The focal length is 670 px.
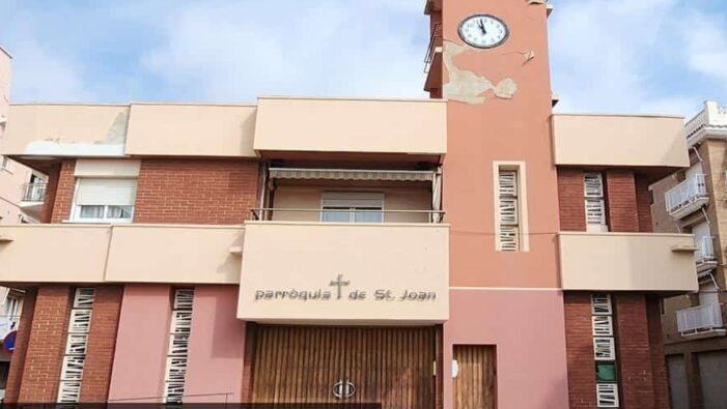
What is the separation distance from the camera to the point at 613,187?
16640mm

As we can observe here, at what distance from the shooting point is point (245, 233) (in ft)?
51.5

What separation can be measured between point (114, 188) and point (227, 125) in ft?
10.9

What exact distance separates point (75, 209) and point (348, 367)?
7.97 meters

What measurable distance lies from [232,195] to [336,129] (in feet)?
10.1

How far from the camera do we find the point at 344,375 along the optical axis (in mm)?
16337

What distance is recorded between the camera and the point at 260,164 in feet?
56.6

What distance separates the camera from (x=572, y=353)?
15501 millimetres

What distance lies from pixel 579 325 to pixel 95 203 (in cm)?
1242

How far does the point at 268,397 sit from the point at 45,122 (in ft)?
29.8

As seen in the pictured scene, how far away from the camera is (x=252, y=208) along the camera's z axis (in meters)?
16.5

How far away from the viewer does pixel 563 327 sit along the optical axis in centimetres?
1559

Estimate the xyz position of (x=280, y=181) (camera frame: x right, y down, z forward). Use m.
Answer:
(-2.18, -0.61, 17.89)

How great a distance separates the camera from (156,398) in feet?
50.7

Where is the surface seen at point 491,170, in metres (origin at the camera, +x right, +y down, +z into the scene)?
(3.28, -0.88, 16.86)

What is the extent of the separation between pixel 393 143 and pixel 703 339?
53.5 ft

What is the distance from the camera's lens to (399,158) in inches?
668

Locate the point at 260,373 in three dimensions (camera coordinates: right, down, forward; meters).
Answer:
(-2.45, 4.06, 16.38)
